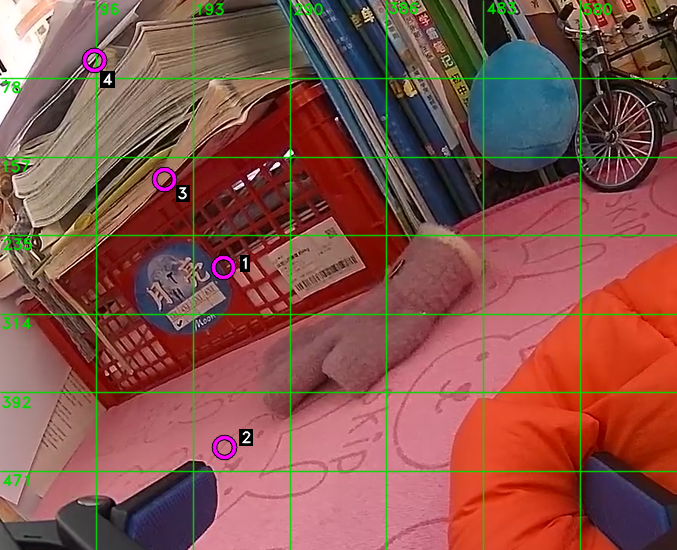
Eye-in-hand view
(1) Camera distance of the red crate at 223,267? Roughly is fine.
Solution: 0.42 m
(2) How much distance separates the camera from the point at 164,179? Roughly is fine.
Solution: 0.30 m
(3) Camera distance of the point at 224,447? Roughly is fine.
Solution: 0.30 m
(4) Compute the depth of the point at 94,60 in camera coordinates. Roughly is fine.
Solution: 0.33 m
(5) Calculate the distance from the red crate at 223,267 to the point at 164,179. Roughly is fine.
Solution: 0.12 m
